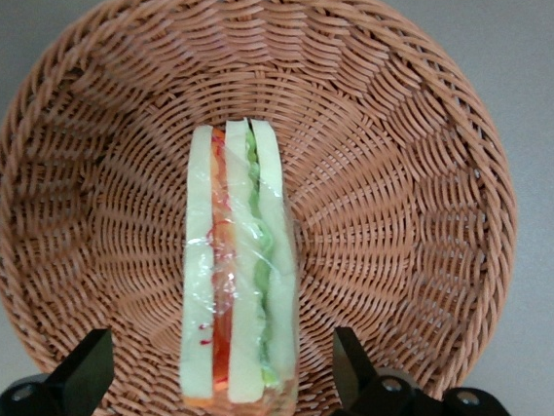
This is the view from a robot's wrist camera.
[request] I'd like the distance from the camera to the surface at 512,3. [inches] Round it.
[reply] 9 in
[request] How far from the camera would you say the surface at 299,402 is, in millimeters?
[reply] 256 mm
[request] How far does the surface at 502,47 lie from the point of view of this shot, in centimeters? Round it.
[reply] 22 cm
